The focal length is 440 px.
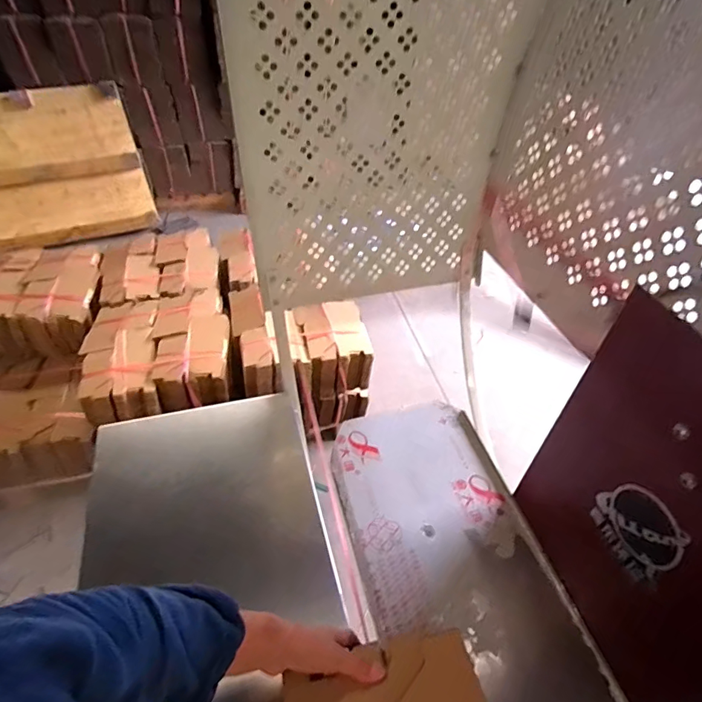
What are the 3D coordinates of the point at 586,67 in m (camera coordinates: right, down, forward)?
(0.375, -0.449, 0.719)

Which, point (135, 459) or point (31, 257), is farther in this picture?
point (31, 257)

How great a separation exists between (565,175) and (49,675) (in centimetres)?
94.9

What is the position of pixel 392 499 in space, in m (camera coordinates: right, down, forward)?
(0.080, 0.288, 0.825)

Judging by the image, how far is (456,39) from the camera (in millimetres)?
814

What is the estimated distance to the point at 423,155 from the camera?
3.179 ft

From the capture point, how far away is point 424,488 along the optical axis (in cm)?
84.3

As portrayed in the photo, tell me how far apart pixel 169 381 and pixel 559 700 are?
1.210 meters

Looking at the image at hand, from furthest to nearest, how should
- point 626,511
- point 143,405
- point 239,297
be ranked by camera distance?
point 239,297 → point 143,405 → point 626,511

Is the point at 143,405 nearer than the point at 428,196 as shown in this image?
No

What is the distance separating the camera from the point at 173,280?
1732 millimetres

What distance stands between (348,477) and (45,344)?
139.9 centimetres

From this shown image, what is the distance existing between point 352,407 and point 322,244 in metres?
0.736

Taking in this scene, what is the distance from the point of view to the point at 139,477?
2.571ft

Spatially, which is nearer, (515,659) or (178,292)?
(515,659)

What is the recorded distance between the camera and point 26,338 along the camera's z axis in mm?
1603

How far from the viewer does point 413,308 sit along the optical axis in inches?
95.55

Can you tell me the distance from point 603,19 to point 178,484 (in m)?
1.030

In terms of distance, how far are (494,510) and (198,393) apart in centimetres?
94.7

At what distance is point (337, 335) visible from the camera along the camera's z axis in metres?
1.501

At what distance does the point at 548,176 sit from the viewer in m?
0.840

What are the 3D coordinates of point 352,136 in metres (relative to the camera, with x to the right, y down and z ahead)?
(0.004, -0.427, 0.903)

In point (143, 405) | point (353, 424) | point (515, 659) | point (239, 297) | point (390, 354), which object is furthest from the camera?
point (390, 354)
